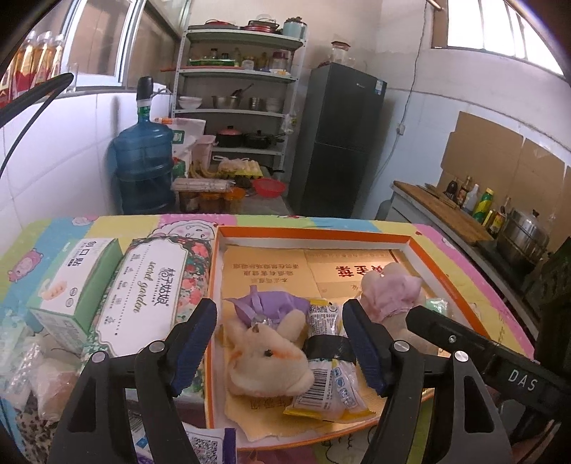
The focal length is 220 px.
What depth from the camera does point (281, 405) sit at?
130 millimetres

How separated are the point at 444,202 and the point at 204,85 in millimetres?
2115

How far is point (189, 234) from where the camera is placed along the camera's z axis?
285 millimetres

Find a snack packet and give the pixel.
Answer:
(327,371)

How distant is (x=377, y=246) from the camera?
31.6 centimetres

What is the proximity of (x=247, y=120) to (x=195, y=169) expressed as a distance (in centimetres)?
99.7

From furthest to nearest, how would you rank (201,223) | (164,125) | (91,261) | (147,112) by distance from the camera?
1. (164,125)
2. (147,112)
3. (201,223)
4. (91,261)

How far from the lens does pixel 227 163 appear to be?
4.136 feet

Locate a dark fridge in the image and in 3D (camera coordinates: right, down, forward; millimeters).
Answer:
(339, 142), at (489, -859, 1676)

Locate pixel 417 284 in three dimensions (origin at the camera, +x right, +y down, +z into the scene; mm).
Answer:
(123, 36, 170)

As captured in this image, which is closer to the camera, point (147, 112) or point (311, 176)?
point (147, 112)

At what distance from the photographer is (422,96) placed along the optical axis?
1.223 metres

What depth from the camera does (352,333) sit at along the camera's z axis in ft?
0.320

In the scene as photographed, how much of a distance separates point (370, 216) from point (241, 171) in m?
1.415

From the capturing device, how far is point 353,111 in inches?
59.46

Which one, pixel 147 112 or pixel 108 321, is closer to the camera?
pixel 108 321

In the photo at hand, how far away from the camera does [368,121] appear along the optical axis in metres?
1.584

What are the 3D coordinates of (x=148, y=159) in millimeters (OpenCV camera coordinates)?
(-523, -334, 704)

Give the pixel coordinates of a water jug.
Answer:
(142, 164)

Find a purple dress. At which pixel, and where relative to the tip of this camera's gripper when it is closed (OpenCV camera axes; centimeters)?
(275,306), offset (-0.4, 1.4, 3.8)

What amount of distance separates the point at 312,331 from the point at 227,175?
1257 mm

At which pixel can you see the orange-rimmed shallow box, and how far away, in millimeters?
(314,231), 282 millimeters

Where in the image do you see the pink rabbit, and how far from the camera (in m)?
(388, 296), 0.175 m
